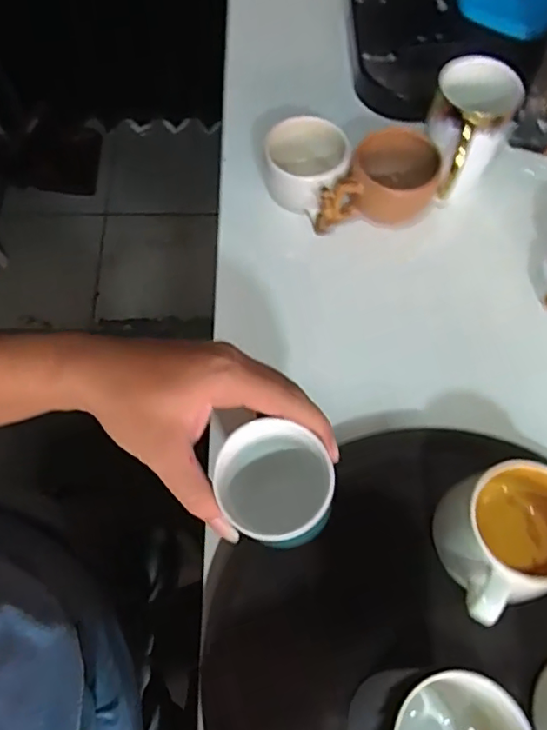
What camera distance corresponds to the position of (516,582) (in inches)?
13.92

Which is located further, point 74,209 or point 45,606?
point 74,209

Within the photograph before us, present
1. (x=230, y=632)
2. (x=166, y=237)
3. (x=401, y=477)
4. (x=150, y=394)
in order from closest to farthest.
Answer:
(x=150, y=394) → (x=230, y=632) → (x=401, y=477) → (x=166, y=237)

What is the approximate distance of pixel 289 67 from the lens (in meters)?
0.648

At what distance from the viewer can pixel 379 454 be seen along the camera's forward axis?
45.9 centimetres

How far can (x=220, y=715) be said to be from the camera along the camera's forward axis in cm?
38.1

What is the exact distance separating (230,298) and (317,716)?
0.407 meters

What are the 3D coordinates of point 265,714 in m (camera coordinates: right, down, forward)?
(-0.006, 0.244, 0.384)

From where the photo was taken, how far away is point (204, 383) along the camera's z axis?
0.305 meters

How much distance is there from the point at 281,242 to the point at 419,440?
270 mm

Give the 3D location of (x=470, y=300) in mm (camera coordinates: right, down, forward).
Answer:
(214, -70, 631)

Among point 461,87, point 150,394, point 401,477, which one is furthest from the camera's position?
point 461,87

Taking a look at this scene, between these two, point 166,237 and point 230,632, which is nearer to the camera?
point 230,632

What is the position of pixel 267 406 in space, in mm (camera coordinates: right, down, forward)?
(-4, 23, 311)

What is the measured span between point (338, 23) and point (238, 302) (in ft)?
1.116

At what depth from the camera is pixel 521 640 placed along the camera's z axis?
1.313 ft

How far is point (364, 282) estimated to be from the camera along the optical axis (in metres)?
0.631

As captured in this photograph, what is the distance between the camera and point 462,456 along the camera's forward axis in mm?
450

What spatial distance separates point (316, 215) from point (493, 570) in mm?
348

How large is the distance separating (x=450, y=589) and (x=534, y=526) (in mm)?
79

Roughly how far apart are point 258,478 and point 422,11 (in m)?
0.561

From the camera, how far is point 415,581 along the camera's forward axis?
420 mm

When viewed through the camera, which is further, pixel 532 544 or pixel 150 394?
pixel 532 544
